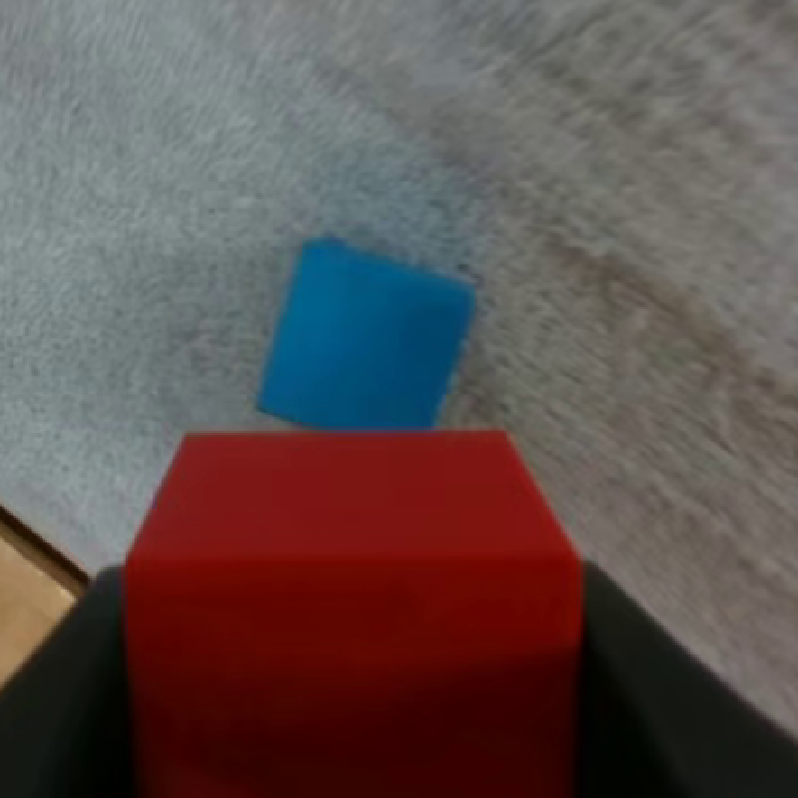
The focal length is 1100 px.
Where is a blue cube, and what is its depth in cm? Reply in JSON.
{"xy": [369, 340], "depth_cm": 25.4}
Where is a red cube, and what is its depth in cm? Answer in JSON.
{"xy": [352, 598], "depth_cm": 10.0}
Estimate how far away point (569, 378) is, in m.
0.285
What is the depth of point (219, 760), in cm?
10.2
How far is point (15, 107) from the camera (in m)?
0.298
